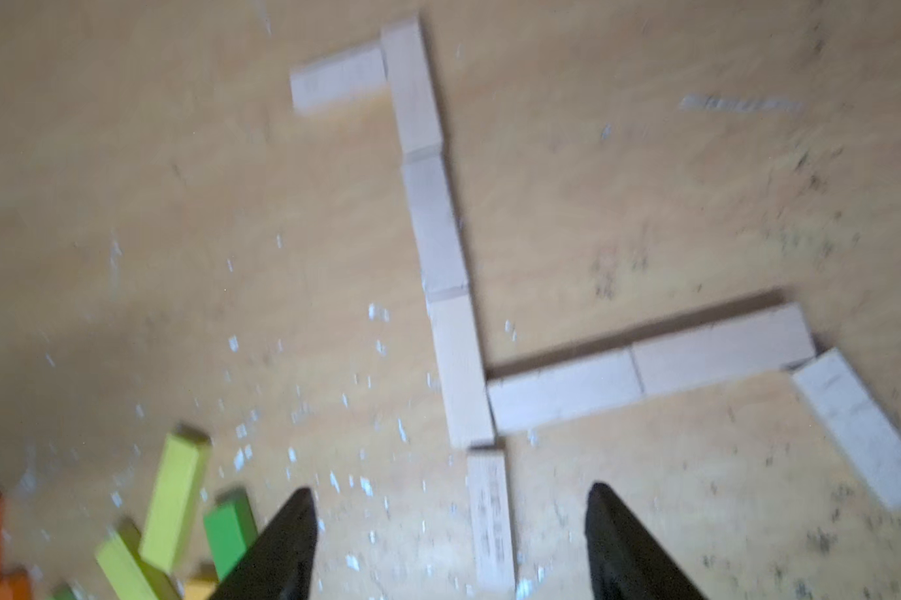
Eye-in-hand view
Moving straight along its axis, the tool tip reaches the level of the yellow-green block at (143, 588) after 12.9 cm.
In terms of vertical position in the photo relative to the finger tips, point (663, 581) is further down.
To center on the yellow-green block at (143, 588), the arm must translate left.
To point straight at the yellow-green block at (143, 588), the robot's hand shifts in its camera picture down.
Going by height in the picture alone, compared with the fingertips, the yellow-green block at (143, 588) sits lower.
